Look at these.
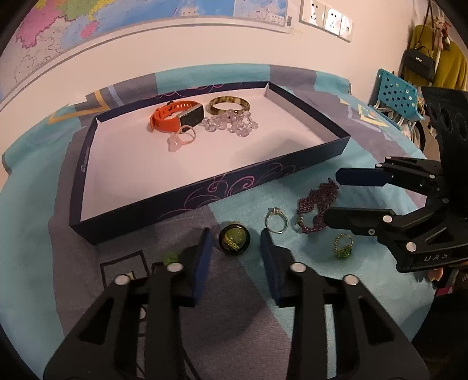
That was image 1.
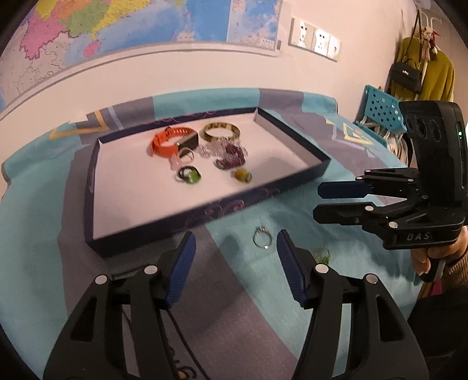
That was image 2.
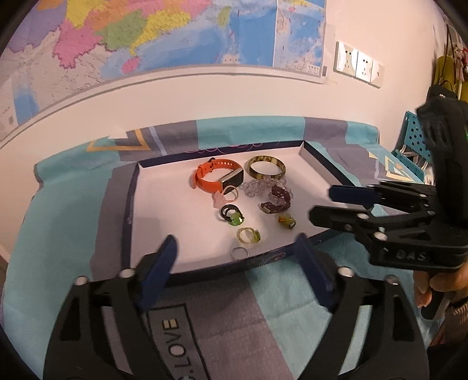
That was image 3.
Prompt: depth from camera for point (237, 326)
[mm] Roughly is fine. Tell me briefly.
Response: Close to 120 mm.

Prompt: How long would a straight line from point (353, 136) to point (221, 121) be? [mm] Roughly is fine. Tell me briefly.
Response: roughly 414 mm

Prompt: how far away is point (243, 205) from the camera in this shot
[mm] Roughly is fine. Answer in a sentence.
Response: That's 226 mm.

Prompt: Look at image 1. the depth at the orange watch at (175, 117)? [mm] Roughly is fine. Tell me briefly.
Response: About 186 mm.

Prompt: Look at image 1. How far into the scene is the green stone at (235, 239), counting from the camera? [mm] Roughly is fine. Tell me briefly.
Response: About 118 mm from the camera.

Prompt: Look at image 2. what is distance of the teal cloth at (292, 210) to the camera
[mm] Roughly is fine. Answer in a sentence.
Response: The depth is 194 mm.

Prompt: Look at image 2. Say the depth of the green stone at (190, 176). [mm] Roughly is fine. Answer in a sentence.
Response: The camera is 200 mm from the green stone at (190, 176).

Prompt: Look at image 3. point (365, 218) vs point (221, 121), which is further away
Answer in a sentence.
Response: Point (221, 121) is more distant.

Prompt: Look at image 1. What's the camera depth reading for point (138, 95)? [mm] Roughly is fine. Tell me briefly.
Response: Estimated at 265 mm.

